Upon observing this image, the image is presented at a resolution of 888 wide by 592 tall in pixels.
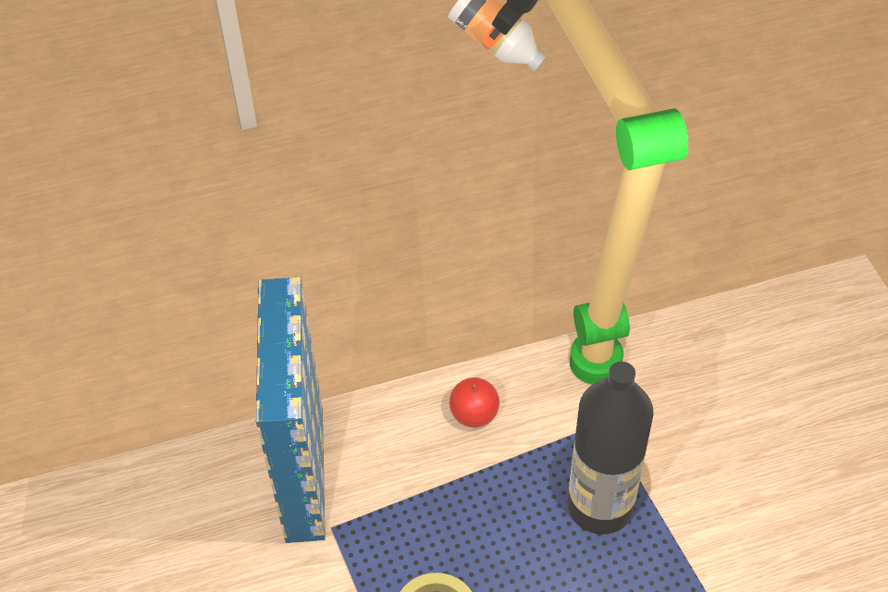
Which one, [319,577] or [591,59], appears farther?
[319,577]

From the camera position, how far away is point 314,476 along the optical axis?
1594 mm

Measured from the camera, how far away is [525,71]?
11.402 feet

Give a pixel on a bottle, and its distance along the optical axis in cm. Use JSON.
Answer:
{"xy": [609, 451], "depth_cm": 153.0}

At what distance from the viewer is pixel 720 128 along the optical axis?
3336mm

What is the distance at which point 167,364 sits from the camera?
9.554ft

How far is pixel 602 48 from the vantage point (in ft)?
4.96

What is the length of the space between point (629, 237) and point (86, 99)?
2269 mm

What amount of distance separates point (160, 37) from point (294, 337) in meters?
2.27

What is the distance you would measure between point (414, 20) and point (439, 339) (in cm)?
109.0

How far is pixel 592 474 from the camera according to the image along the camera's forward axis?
1585 millimetres

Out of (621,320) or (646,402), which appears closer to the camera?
(646,402)

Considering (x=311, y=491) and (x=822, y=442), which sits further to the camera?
(x=822, y=442)

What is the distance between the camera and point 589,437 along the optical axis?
1529 mm

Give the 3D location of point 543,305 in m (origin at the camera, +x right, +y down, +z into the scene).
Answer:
(0.229, 0.022, 2.997)

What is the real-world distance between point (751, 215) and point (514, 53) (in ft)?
4.42

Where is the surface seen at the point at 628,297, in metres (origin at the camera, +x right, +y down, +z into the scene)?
(0.427, 0.003, 3.007)

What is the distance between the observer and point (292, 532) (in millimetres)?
1673
